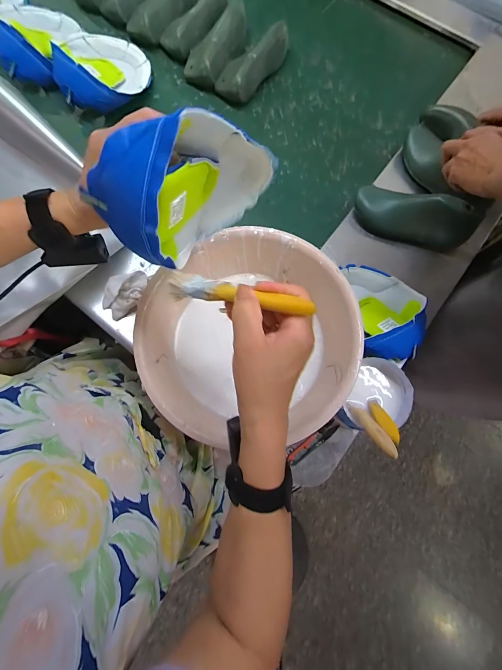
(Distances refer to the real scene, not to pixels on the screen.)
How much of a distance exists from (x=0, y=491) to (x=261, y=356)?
0.191 metres

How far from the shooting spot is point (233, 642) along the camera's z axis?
240 mm

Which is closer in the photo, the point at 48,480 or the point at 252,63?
the point at 48,480

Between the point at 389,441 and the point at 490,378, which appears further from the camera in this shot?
the point at 490,378

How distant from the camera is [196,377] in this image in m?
0.495

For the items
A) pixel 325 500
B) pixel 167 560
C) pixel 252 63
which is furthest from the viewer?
pixel 325 500

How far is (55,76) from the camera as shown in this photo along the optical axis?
659 mm

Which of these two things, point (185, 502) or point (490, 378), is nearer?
point (185, 502)

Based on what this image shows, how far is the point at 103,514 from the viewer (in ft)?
0.754

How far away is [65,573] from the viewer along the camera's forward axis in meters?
0.185

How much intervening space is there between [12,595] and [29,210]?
311 millimetres

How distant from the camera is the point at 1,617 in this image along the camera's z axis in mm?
152

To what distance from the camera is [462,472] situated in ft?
4.116

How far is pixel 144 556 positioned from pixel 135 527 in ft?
0.075

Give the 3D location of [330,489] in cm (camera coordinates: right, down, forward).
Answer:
(31.2, 60.6, 118.6)

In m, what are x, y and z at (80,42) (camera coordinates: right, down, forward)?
(-0.372, -0.637, 0.656)

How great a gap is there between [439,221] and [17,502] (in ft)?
2.178

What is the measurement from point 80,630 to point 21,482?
0.307 ft

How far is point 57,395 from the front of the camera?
295 mm

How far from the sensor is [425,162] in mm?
613

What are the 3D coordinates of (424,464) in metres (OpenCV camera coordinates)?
(0.686, 0.514, 1.193)

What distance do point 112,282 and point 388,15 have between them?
3.250 ft

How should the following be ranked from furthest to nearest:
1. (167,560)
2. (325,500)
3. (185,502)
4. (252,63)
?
(325,500) → (252,63) → (185,502) → (167,560)
